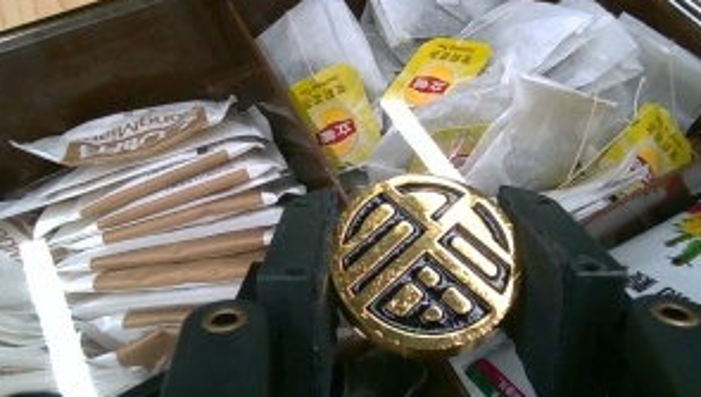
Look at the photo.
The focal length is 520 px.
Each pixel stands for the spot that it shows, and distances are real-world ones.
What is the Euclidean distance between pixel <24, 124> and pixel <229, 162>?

Pixel <24, 124> and pixel <229, 162> sit about 7.3 cm from each other.

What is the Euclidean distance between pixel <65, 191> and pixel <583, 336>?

Pixel <65, 191> and pixel <583, 336> sit about 14.4 cm from each other.

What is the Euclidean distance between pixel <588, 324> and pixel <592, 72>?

Pixel <588, 324> and pixel <592, 72> sit about 10.9 cm from each other.

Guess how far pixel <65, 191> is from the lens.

The camera is separated from pixel <65, 191> by 15.3 cm.

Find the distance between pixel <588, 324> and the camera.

The estimated depth of pixel <588, 324> from the camera is 6.8 cm.

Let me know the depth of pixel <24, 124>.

From the viewpoint of this photo, pixel <24, 124> is 17.2 cm away.

